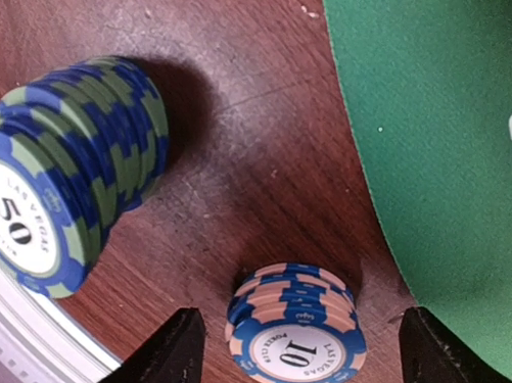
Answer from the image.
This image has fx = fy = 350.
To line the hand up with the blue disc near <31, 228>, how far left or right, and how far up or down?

left by 5.4cm / up by 5.0cm

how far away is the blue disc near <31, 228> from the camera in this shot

5.3cm

